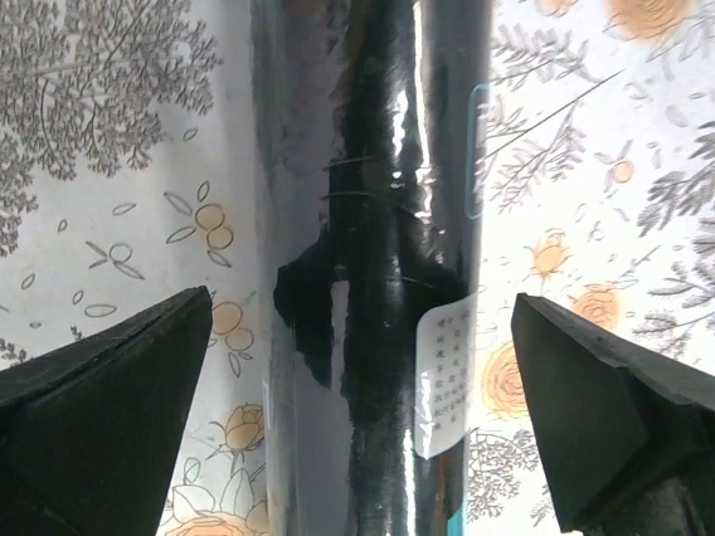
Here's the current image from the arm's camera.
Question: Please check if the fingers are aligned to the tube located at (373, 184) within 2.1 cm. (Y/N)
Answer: N

